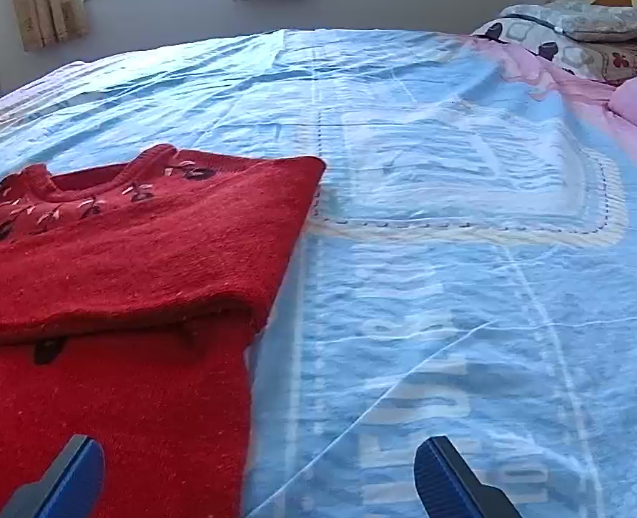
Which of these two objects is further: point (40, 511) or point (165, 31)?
point (165, 31)

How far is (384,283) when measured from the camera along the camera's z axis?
0.234m

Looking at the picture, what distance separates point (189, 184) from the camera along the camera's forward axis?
12.78 inches

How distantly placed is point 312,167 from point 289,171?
0.019m

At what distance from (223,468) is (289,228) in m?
0.147

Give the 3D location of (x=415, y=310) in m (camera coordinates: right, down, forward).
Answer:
(0.048, 0.024, 0.215)

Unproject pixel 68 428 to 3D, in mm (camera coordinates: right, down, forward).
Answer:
(-101, 68, 150)

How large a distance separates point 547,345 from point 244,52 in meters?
0.951

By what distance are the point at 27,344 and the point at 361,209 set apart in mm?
226

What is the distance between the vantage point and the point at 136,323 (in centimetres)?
19.1

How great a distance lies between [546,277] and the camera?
23.1 centimetres

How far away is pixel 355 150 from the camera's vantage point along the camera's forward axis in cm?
38.2

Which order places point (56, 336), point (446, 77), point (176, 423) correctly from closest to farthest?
1. point (176, 423)
2. point (56, 336)
3. point (446, 77)

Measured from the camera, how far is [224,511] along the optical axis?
127 millimetres

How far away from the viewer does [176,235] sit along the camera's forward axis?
246mm

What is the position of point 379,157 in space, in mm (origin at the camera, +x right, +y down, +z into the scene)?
(53, -88, 370)

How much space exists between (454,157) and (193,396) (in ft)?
1.004

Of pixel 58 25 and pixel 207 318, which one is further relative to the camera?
pixel 58 25

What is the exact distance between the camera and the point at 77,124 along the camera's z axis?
556mm

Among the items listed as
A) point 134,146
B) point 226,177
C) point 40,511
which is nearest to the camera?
point 40,511

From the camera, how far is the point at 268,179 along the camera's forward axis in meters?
0.291

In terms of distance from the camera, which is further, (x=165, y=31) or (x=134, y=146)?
(x=165, y=31)

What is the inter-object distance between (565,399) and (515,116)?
1.364 feet
